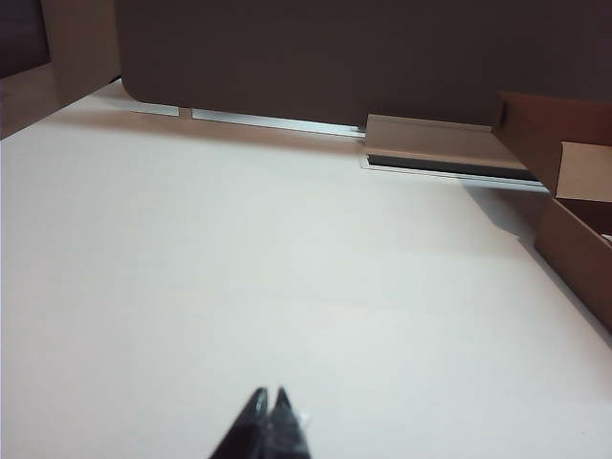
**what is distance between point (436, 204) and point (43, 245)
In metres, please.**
Going straight from point (436, 204) to point (43, 245) covers 0.448 m.

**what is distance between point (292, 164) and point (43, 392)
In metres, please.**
Going straight from point (292, 164) to point (43, 392) covers 0.443 m.

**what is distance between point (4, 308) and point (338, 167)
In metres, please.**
Going straight from point (4, 308) to point (338, 167) covers 0.449 m.

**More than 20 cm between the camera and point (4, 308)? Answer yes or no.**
yes

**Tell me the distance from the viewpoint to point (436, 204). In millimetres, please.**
Seen from the camera, point (436, 204) lies at a depth of 574 mm.

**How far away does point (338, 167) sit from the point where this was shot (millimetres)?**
The depth of point (338, 167) is 652 mm.

